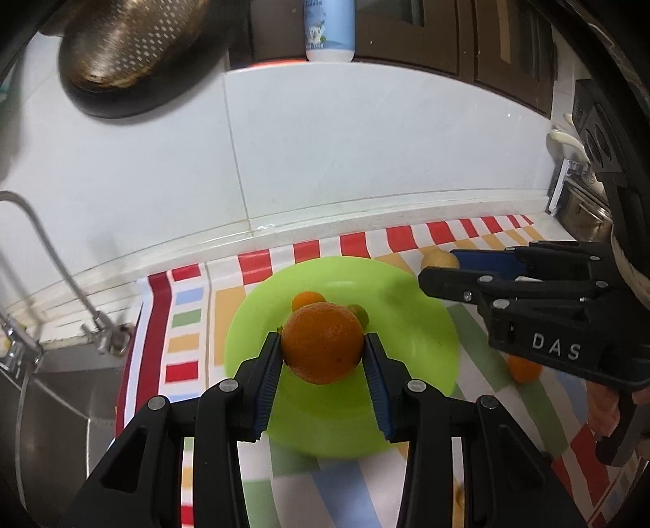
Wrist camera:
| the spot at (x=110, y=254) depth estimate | 25.9 centimeters |
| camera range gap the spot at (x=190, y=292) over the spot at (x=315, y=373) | 18.9 centimeters |
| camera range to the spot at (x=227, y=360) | 20.3 centimeters |
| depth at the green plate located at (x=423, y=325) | 22.8 centimeters |
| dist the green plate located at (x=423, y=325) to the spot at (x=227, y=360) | 18.7 centimeters |
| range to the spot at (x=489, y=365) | 19.8 centimeters |
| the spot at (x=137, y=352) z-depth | 22.6 centimeters |
